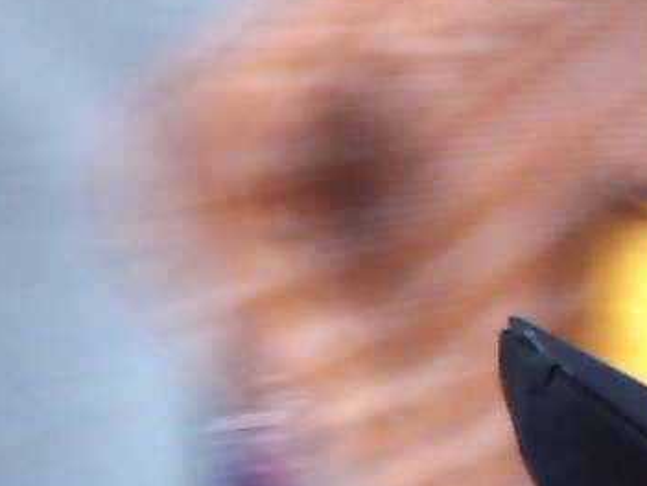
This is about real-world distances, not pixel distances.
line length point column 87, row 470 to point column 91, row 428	1.8cm
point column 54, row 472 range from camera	37.7cm
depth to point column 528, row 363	12.1cm
